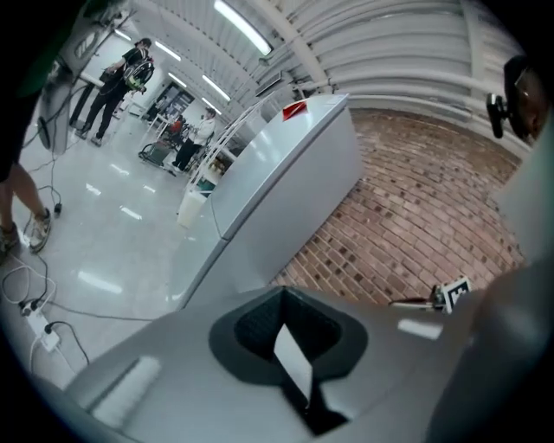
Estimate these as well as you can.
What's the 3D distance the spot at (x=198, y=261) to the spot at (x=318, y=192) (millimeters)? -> 698 mm
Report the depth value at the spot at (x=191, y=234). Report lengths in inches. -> 30.6 in
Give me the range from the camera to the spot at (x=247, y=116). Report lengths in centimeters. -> 132.8 cm
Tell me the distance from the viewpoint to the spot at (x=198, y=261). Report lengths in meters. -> 0.554 m
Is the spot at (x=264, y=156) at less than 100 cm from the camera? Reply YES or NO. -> YES
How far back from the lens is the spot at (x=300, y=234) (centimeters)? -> 77.5 cm
